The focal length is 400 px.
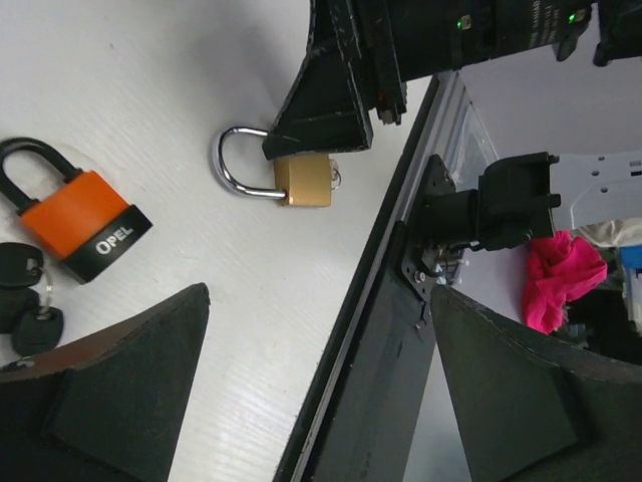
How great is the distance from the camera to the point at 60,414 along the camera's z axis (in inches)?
2.62

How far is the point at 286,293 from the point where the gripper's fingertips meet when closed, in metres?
0.17

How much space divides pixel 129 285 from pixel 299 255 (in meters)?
0.14

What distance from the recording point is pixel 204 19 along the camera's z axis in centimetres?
28.1

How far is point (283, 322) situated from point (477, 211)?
0.820 ft

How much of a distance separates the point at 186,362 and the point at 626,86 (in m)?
0.72

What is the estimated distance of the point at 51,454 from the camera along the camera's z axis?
66 millimetres

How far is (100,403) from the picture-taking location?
7.8 centimetres

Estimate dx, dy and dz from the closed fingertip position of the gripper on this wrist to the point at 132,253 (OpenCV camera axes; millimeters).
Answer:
(-108, -13, 77)

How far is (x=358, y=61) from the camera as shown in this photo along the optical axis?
0.23m

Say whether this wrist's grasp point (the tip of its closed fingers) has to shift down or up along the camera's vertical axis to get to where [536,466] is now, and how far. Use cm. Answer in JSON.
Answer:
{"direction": "down", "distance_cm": 2.6}

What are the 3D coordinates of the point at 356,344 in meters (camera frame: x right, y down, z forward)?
(0.031, 0.092, 0.371)

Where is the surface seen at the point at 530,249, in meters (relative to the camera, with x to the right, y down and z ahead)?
(0.433, 0.005, 0.819)

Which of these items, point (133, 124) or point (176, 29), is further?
point (176, 29)

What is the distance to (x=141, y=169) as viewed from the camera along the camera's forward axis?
0.771ft

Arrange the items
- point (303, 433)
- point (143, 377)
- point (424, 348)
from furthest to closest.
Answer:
1. point (424, 348)
2. point (303, 433)
3. point (143, 377)

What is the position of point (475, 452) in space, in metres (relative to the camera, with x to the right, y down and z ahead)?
(0.042, 0.056, 0.106)

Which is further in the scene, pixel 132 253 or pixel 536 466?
pixel 132 253

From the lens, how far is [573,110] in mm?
632

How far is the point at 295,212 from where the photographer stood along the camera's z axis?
1.083ft

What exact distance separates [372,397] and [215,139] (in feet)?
0.89

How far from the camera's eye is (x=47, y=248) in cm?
19.3

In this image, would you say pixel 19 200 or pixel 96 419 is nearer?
pixel 96 419

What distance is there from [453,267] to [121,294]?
17.07 inches

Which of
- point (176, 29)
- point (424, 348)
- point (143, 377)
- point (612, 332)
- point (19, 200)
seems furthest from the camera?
point (612, 332)

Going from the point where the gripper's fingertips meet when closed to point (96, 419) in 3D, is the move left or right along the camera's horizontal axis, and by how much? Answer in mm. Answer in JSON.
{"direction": "left", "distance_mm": 43}

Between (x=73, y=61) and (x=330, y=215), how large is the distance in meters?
0.22
